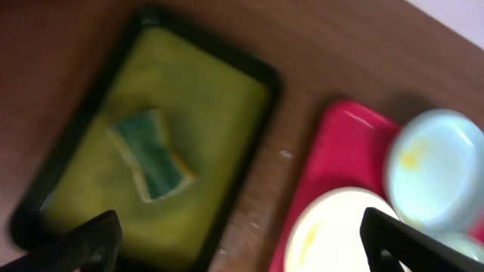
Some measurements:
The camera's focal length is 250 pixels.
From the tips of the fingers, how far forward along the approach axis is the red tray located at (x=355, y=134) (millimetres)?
255 mm
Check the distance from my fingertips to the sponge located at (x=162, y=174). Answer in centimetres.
19.7 cm
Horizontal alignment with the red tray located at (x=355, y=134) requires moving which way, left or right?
right
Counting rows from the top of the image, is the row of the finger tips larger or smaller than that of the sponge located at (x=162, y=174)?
larger
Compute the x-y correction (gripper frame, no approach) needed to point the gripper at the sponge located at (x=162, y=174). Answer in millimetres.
left: 89 mm, then down: 84 mm
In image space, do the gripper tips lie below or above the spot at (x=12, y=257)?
above
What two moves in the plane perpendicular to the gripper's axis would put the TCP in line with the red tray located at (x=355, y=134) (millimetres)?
right: 166 mm, then down: 84 mm
